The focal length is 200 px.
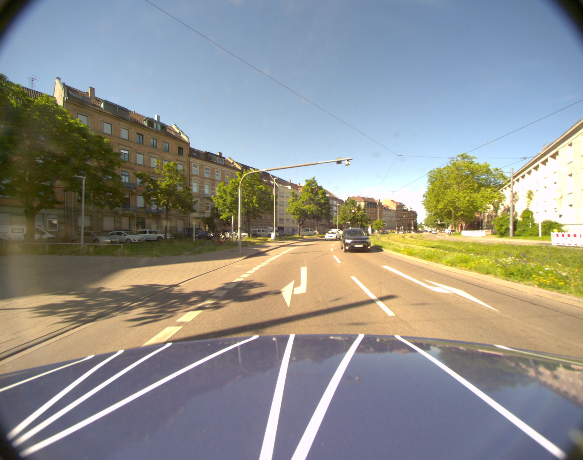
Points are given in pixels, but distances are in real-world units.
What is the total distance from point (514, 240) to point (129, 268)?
3483 centimetres

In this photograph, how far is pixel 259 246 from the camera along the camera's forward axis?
70.6ft

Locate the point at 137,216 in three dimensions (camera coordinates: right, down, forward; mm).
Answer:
(-24758, -2492, 32697)

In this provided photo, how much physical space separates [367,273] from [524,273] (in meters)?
4.62

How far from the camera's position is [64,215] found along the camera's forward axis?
26262 mm

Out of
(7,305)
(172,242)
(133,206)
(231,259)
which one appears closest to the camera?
(7,305)

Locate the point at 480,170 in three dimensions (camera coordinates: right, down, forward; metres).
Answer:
(35.51, -11.65, 38.78)

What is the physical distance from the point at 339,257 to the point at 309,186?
3136 centimetres

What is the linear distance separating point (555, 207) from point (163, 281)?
44612 mm

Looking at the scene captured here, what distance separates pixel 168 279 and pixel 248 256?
626 centimetres

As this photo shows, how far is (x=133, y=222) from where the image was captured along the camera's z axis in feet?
106

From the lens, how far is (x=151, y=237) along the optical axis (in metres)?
23.8

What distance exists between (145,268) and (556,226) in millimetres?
39871

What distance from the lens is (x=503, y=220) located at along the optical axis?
89.2 feet

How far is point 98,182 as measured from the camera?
56.5 feet

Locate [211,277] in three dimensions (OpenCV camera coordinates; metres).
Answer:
(-3.08, 1.73, 7.79)

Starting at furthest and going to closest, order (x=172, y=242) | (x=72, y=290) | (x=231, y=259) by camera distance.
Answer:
(x=172, y=242)
(x=231, y=259)
(x=72, y=290)

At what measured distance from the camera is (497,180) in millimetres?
40410

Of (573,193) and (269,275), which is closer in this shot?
(269,275)

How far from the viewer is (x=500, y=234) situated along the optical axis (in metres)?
28.4

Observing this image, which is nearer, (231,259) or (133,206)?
(231,259)

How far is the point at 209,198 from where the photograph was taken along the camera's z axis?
42977mm

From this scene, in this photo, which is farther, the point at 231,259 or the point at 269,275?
the point at 231,259
